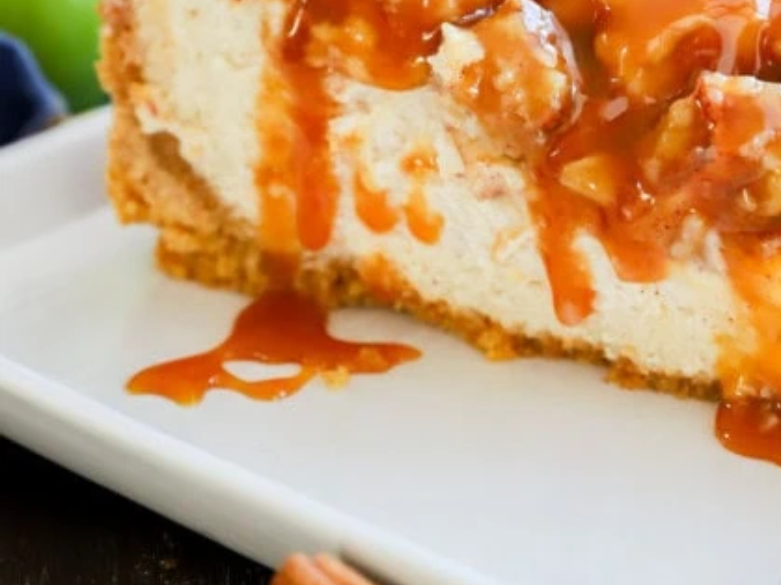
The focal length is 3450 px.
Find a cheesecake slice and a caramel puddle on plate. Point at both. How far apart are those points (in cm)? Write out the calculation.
Cheesecake slice: pixel (550, 77), depth ≈ 38.3 cm
Caramel puddle on plate: pixel (269, 345), depth ≈ 40.5 cm
Difference in the image plane ≈ 4.6 cm
Depth difference = 40.5 - 38.3 = 2.2 cm
Total distance = √(difference in the image plane² + depth difference²) = √(4.6² + 2.2²) = 5.1 cm
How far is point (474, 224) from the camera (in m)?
0.403
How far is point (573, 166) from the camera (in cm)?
38.4
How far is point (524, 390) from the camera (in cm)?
39.5
